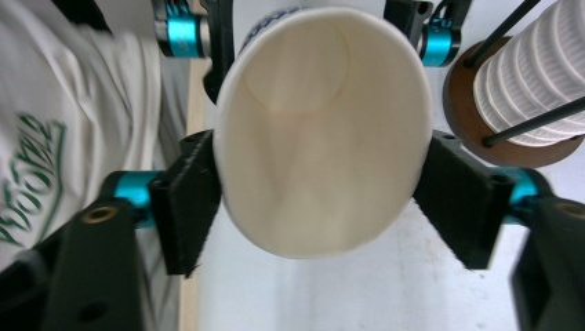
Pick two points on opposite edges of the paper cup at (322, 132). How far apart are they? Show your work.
Real size ≈ 6.1 cm
Edges: (215, 132), (431, 132)
Apparent size = 431 − 215 = 216 px
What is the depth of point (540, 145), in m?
0.21
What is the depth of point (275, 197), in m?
0.10
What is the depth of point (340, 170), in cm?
11.5
